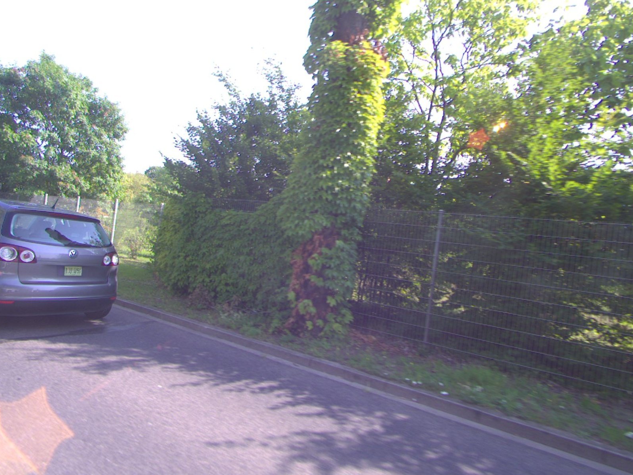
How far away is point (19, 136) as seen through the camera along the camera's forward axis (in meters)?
16.7

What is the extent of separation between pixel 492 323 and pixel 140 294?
6416mm

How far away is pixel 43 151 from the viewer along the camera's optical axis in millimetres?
17826

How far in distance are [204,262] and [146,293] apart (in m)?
1.39

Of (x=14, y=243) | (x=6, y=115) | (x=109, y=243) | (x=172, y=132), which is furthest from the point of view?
(x=6, y=115)

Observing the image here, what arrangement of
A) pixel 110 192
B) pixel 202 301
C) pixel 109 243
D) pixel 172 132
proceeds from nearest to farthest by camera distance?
pixel 109 243, pixel 202 301, pixel 172 132, pixel 110 192

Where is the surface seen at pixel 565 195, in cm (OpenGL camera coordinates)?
(316, 51, -500)

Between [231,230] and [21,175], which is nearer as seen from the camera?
[231,230]

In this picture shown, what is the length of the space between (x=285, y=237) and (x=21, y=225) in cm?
321

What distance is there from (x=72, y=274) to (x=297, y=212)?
9.53 feet

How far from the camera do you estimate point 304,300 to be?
5.64 metres

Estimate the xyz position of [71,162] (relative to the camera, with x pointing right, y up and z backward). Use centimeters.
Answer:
(-1216, 359, -1932)

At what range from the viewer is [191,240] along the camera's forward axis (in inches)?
317

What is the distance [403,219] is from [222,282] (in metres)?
3.56

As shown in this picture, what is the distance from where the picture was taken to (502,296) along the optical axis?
18.2 ft

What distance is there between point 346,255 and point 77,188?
1746cm

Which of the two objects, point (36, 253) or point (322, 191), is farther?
point (322, 191)

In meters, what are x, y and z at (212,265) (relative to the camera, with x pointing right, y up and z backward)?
(-2.04, -0.53, -7.59)

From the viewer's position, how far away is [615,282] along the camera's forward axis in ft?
16.0

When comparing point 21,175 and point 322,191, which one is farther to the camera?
point 21,175

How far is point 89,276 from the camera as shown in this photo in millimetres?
4722

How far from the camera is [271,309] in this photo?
22.2 feet

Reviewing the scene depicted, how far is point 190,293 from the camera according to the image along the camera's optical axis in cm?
811
